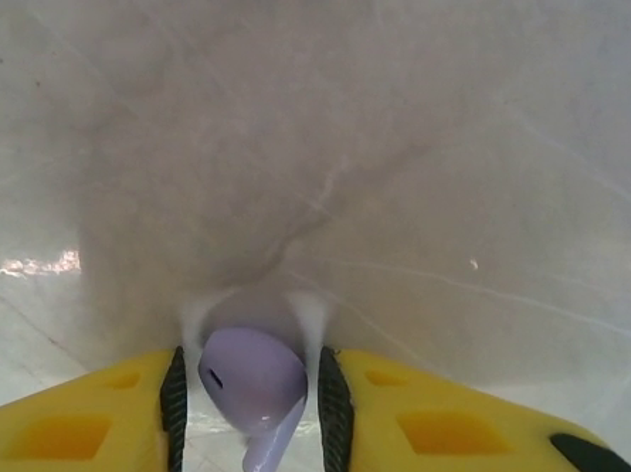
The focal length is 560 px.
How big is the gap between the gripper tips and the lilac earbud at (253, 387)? 0.8 cm
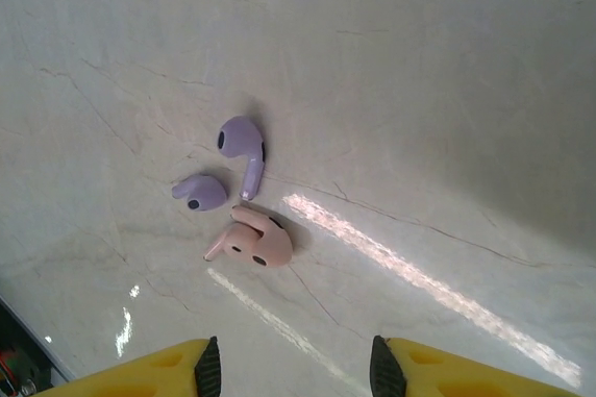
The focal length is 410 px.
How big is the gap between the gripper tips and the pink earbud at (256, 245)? 6.8 cm
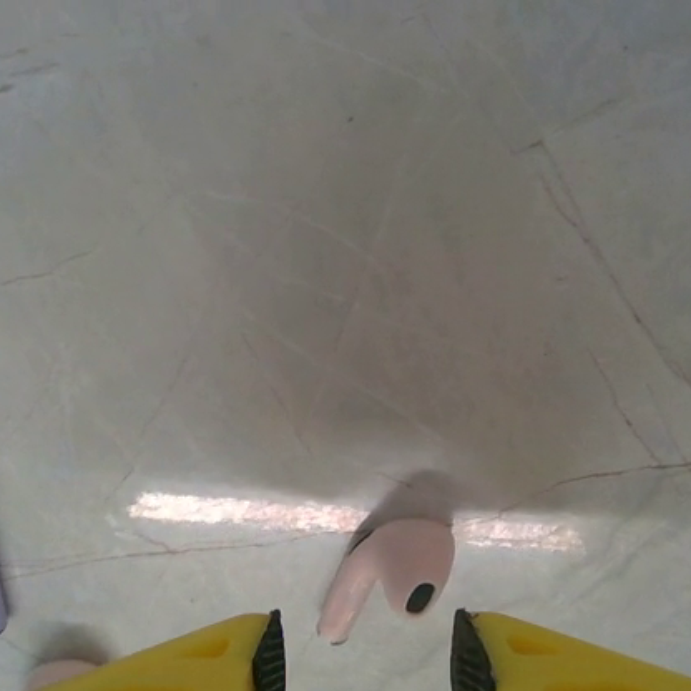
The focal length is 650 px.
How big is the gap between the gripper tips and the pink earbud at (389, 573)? 1.8 cm
